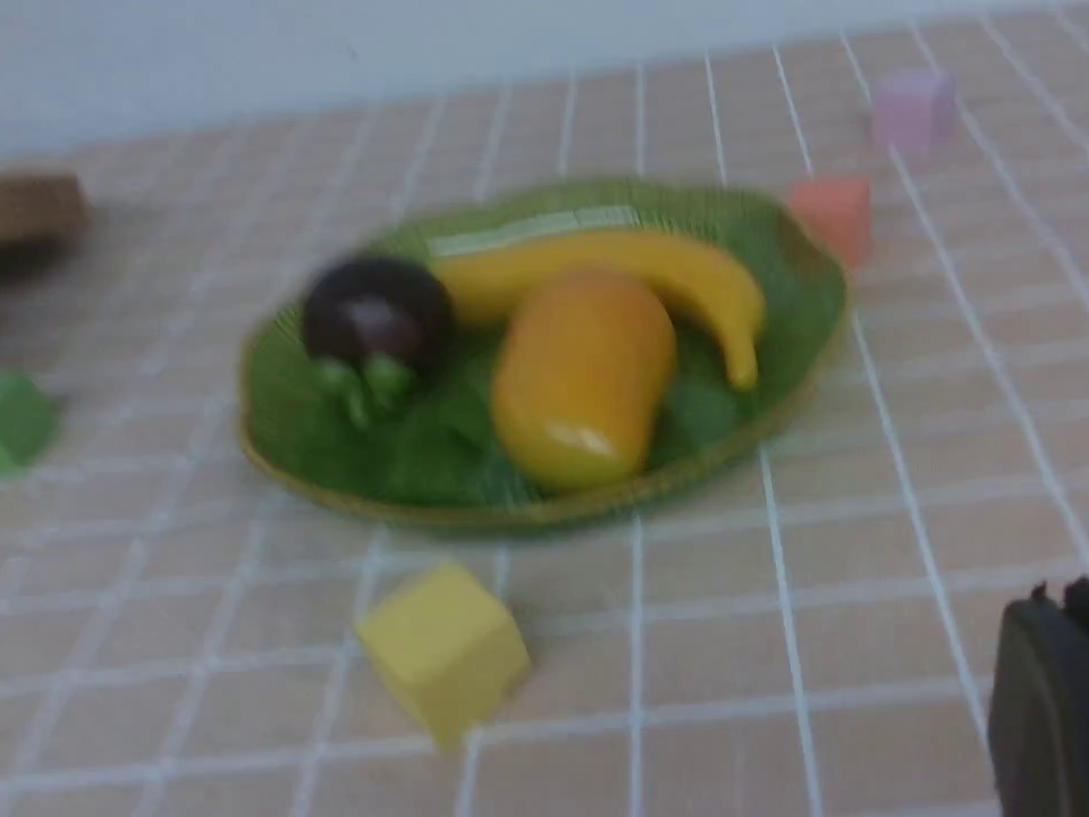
Operator: Taking x to grow rightward, would the offset dx = x_centre - x_object for the wicker basket at column 1, row 208 be negative or positive?
Robot: positive
Operator: If sunlight bounced off a mirror at the banana and landed on the yellow cube at column 440, row 637, which way in the frame would the reflected light travel, left or right?
Robot: left
Operator: Suppose you trimmed away the right half of the picture. Would most of the banana remain?
Robot: no
